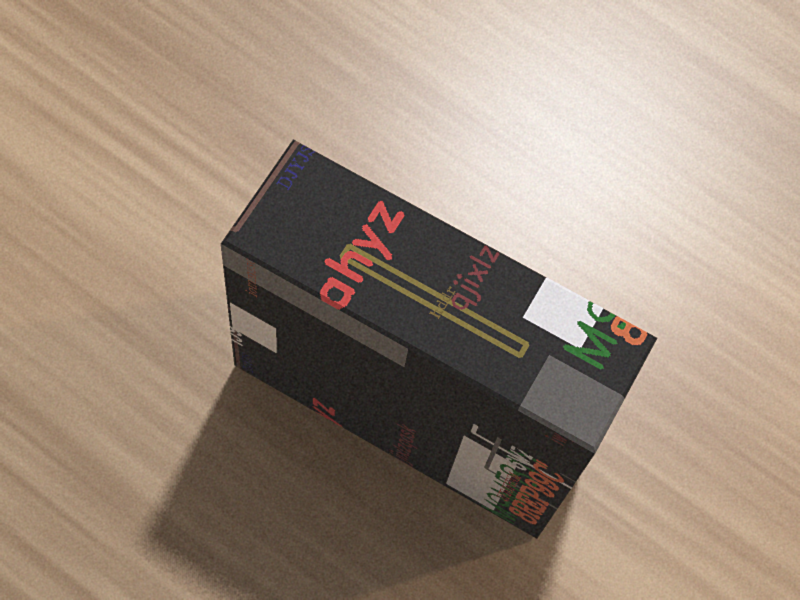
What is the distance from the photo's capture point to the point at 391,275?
280mm

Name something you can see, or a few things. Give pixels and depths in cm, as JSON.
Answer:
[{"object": "box", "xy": [424, 338], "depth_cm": 27.6}]

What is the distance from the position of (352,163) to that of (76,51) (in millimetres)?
78

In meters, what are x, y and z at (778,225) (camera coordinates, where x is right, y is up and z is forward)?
(0.097, 0.019, 0.371)

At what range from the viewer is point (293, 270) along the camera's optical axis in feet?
0.916

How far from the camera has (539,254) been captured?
1.191 feet

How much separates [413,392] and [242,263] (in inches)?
1.72

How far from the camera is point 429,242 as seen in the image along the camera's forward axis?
283 millimetres

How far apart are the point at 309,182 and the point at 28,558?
11.2 cm

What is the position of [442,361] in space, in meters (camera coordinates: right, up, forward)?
(0.008, -0.012, 0.274)

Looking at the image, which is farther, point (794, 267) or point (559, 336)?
point (794, 267)

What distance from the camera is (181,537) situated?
0.330 metres

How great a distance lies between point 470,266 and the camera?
0.925 feet

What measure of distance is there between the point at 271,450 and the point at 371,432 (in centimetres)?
2.5

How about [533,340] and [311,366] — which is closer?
[533,340]

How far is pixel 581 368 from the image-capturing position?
27.5 cm

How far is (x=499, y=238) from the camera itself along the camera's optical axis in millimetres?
364
